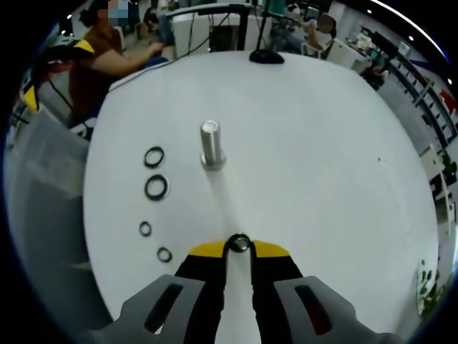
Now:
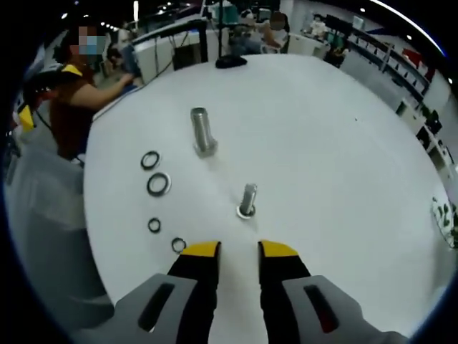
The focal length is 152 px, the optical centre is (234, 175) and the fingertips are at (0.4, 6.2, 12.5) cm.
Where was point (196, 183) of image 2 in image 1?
[195, 196]
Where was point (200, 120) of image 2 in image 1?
[210, 138]
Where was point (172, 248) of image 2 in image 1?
[158, 256]
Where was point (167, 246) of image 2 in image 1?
[154, 254]
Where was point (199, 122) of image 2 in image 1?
[209, 139]
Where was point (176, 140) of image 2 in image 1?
[185, 141]
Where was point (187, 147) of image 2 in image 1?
[195, 152]
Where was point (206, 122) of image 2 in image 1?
[217, 139]
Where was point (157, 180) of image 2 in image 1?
[156, 182]
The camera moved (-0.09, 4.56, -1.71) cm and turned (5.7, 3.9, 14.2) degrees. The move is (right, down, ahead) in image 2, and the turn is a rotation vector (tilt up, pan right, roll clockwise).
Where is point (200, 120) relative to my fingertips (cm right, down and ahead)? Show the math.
In image 1: (210, 138)
Lens distortion: small
With the camera's turn undone = (210, 138) rotated by (-5.7, -3.9, -14.2) degrees = (193, 161)
Shift in y = 161 − 120 = 41 px
Pixels from centre = 161 − 175 = -14 px
Depth = (focal length × move down − pixels from centre × move ahead) / shift = (152 × 4.56 − (-14) × (-1.71)) / 41 = (693.12 − 23.94) / 41 = 669.18 / 41 = 16.3 cm
Right of the camera ≈ -3.9 cm
Down from the camera ≈ -6.2 cm
Offset = (right, down, depth) − fingertips = (-3.9, -6.2, 16.3) − (0.4, 6.2, 12.5) = (-4.3, -12.4, 3.8) cm
If I closed now, would that point be between the fingertips? no
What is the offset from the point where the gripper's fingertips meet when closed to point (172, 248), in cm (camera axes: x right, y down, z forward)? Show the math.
In image 1: (158, 256)
Lens distortion: too large to triangulate
Depth ≈ 14.1 cm
Right of the camera ≈ -6.6 cm
Down from the camera ≈ 7.8 cm
Offset = (right, down, depth) − fingertips = (-6.6, 7.8, 14.1) − (0.4, 6.2, 12.5) = (-7.0, 1.6, 1.6) cm
If I closed now, would that point be between the fingertips? no
